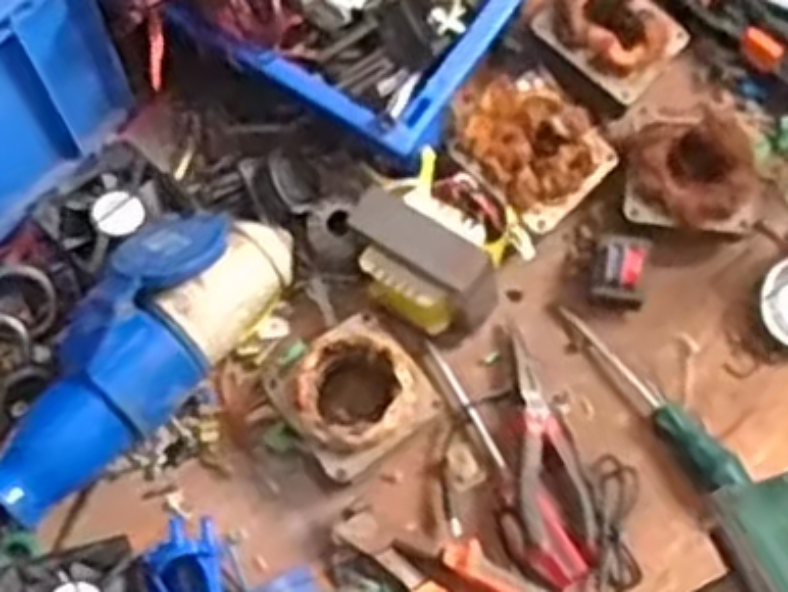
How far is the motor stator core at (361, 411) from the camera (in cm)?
80.5
